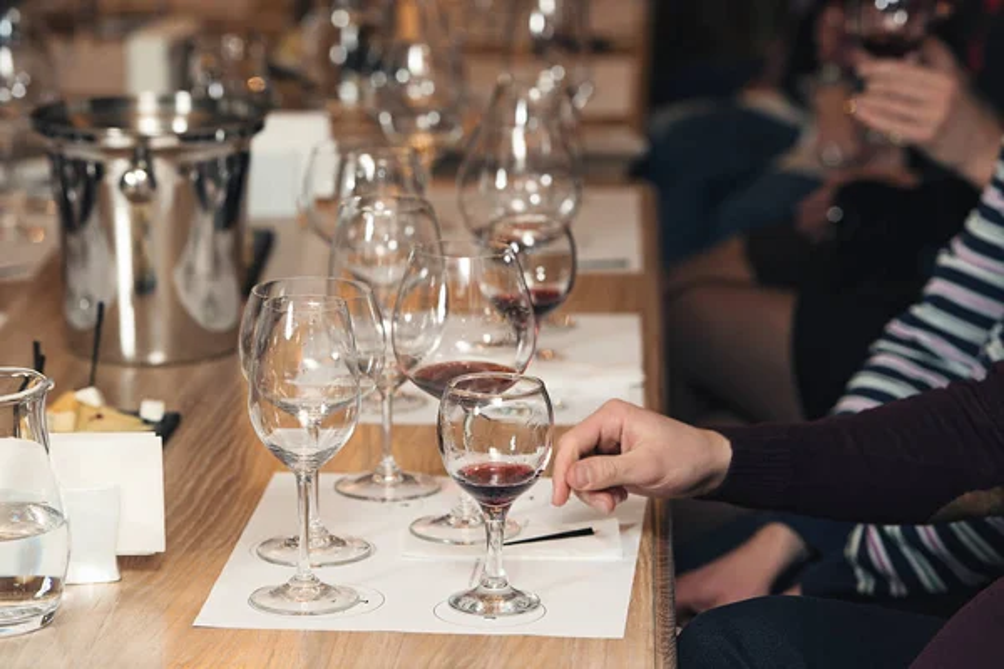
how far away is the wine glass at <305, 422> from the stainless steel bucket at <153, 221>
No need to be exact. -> Roughly 0.56 meters
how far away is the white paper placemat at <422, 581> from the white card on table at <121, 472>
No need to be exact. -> Roughly 0.21 meters
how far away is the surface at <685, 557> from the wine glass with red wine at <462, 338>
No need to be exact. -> Roughly 0.53 meters
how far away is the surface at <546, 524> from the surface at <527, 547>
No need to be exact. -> Roughly 0.05 meters
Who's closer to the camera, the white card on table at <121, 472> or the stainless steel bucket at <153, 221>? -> The white card on table
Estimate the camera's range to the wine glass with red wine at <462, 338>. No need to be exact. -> Roughly 1.80 meters
